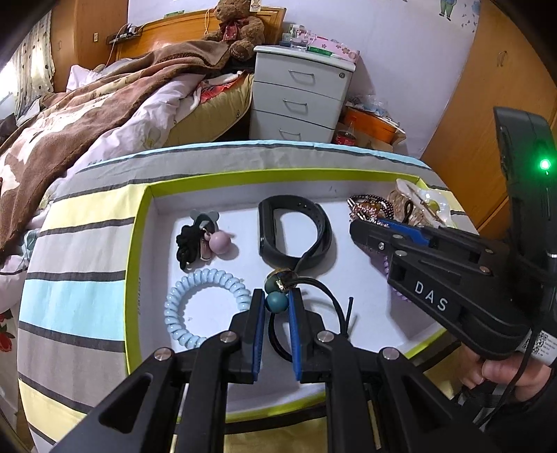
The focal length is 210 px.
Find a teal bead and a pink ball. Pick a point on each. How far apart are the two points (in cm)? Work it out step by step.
Teal bead: at (277, 301), depth ≈ 11.6 cm
Pink ball: at (219, 243), depth ≈ 13.8 cm
Offset in the image plane ≈ 5.0 cm
Depth offset = 13.8 − 11.6 = 2.2 cm
Distance = √(offset in the image plane² + depth offset²) = √(5.0² + 2.2²) = 5.5 cm
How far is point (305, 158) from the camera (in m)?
0.232
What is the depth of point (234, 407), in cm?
8.9
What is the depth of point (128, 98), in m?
0.449
